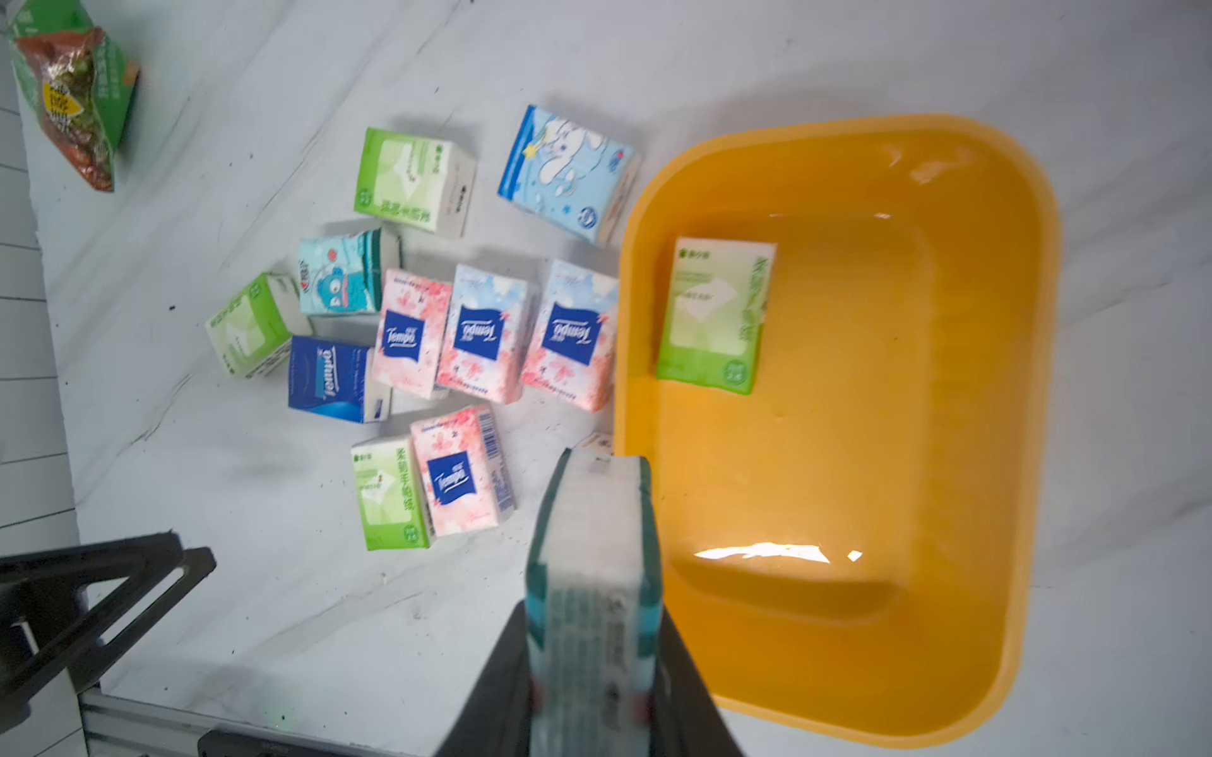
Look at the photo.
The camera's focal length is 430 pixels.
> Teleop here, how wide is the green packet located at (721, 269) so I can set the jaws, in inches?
1.9 inches
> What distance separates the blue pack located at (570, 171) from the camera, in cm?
24.6 centimetres
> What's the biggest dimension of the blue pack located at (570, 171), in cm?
7.4 centimetres
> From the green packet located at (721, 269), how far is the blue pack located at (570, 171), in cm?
10.3 centimetres
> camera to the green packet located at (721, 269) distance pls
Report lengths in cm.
21.8 centimetres
